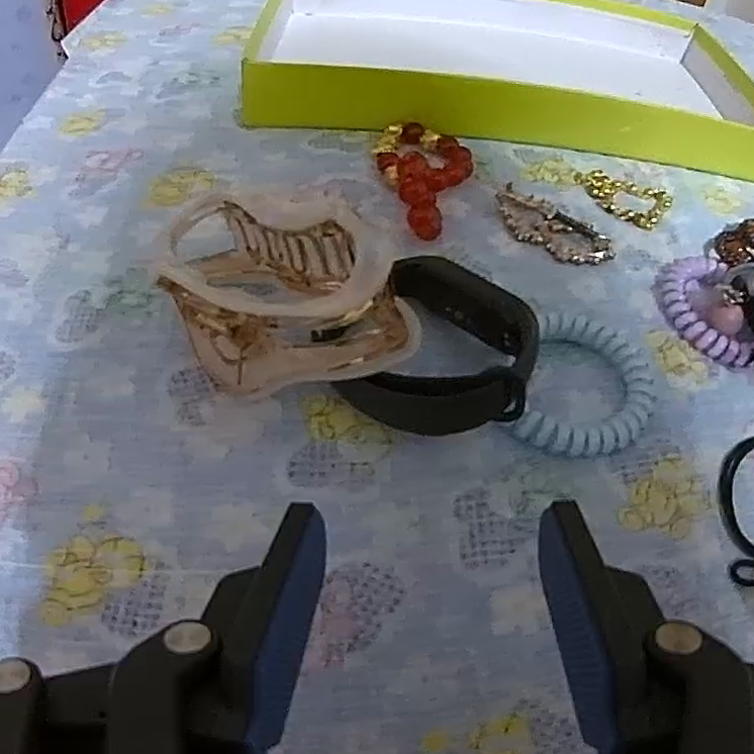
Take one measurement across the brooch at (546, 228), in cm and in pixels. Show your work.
Physical span: about 4.9 cm
Opposite edges: (497, 203), (607, 260)
Span in pixels = sqrt((607 - 497)^2 + (260 - 203)^2) = 124 px
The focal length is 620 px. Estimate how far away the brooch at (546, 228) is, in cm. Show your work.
Distance = focal length * physical span / span in pixels = 620 * 4.9 / 124 = 24.5 cm
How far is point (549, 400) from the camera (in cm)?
19.0
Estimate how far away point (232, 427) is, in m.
0.170
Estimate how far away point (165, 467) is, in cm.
15.9
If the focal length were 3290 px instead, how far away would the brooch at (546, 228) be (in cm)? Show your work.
Distance = focal length * physical span / span in pixels = 3290 * 4.9 / 124 = 130.0 cm
